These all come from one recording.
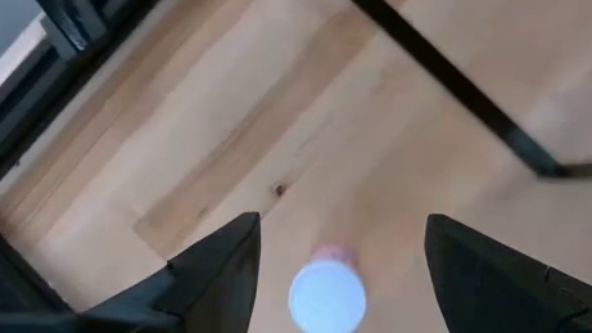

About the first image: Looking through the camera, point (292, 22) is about 0.21m away.
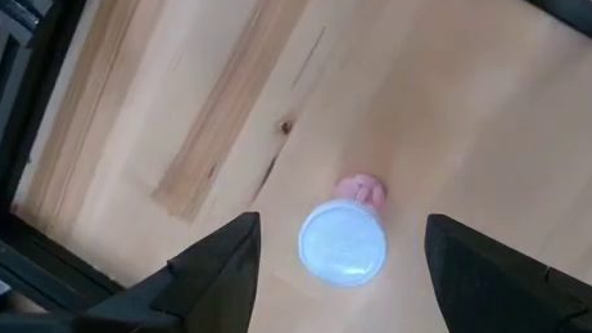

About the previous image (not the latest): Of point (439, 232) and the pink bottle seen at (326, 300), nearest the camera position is point (439, 232).
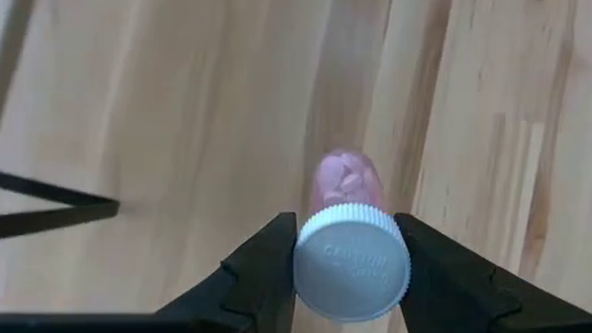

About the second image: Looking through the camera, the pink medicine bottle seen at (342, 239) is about 0.12m away.
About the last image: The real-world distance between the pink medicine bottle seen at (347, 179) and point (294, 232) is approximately 0.04m.
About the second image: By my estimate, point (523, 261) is 0.08m from the camera.
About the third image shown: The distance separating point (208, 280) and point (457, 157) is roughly 0.27m.
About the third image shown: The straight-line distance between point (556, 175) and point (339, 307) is 0.28m.
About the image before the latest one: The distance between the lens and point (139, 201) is 0.21m.
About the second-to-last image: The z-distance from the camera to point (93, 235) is 0.22m.
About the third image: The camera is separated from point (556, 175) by 0.30m.
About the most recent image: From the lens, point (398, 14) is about 0.30m away.
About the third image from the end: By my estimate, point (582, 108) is 0.19m from the camera.
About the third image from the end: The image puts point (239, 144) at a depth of 0.21m.
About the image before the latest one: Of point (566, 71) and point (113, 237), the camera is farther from point (113, 237).
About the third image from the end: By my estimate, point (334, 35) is 0.20m from the camera.
